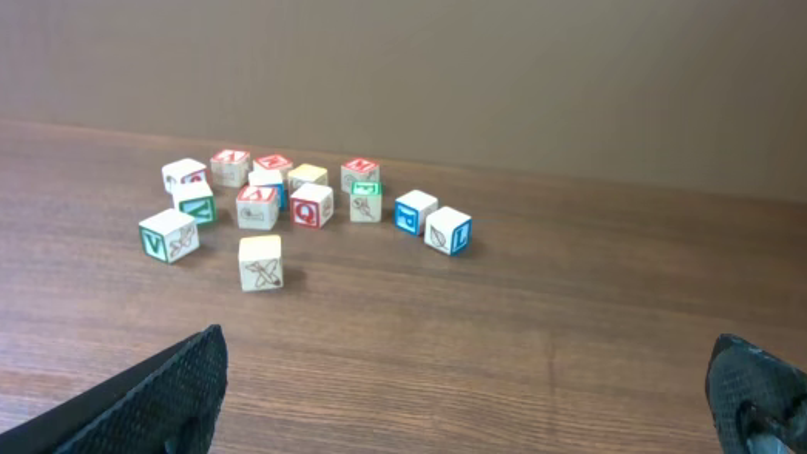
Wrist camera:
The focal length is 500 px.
The forward offset of the white cube near (261, 263) from the gripper's fingertips along the gripper's axis is 24 cm.
The along-axis distance from the fingertips to the red-lettered cube near (312, 199) works out to 34 cm.
To line up with the white cube near (261, 263), the gripper must shift left.
The red-lettered cube near (312, 199) is positioned to the gripper's left.
